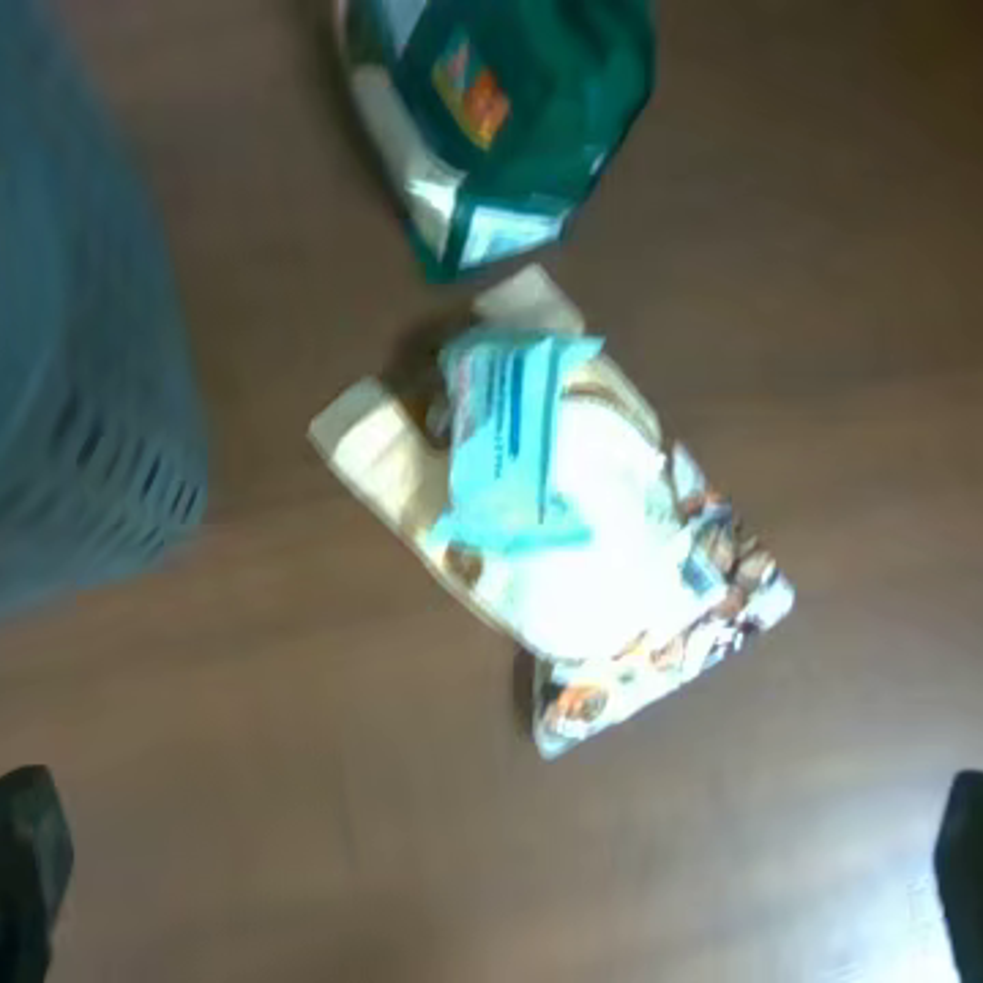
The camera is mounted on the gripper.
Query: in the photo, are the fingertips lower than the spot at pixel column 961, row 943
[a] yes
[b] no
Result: [b]
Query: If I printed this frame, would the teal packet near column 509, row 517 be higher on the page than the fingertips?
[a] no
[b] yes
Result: [b]
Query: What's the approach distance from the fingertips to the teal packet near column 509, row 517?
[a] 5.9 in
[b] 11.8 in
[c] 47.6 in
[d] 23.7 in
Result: [b]
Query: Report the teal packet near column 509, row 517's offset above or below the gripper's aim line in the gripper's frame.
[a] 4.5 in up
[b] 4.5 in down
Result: [b]
